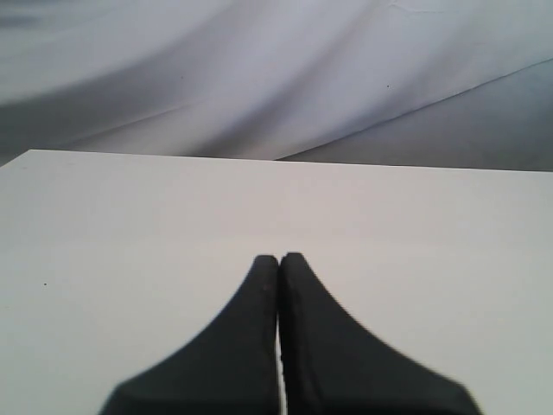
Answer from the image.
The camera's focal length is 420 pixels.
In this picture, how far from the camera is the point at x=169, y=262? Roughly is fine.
Around 46 cm
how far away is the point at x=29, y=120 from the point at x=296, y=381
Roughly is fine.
Around 105 cm
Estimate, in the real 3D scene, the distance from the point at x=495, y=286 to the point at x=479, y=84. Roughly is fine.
Around 60 cm
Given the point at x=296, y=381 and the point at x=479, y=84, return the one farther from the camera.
The point at x=479, y=84
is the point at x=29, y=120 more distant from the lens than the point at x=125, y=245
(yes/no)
Yes
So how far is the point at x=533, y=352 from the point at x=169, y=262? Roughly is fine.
Around 35 cm
